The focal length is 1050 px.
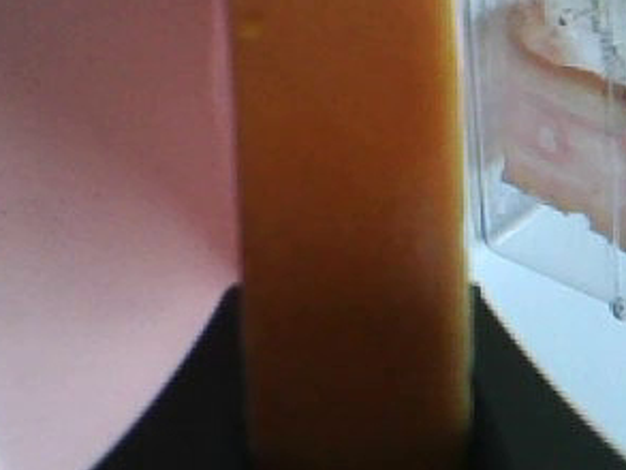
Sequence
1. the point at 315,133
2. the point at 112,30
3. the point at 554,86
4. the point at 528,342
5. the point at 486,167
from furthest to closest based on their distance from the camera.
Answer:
1. the point at 528,342
2. the point at 486,167
3. the point at 554,86
4. the point at 112,30
5. the point at 315,133

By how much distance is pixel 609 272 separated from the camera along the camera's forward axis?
0.278 metres

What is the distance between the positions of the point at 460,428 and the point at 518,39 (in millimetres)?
205

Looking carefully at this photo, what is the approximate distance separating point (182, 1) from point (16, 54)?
3.8 centimetres

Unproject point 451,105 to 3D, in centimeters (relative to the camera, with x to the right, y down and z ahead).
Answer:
(1.1, -1.0, 8.3)

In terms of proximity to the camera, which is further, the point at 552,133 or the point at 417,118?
the point at 552,133

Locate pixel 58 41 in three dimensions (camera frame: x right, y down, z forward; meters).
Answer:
(-0.044, -0.034, 0.182)

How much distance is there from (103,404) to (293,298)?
0.133 metres

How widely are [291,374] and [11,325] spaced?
0.118m

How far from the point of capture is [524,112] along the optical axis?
0.281 metres

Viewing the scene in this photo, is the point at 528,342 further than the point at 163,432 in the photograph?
Yes

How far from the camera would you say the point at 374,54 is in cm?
8.1

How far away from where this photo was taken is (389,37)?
0.265 feet

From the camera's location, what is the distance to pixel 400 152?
0.081 meters

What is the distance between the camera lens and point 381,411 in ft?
0.275

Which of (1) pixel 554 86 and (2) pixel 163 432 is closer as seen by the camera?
(2) pixel 163 432

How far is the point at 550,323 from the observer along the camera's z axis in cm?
36.4

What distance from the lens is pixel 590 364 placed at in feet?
1.303

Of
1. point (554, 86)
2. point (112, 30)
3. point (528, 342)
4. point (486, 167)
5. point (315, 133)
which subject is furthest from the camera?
point (528, 342)

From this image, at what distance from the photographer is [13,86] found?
178 millimetres

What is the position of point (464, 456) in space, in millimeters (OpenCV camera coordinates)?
(12, 17, 87)

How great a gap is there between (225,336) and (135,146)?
10.4 cm
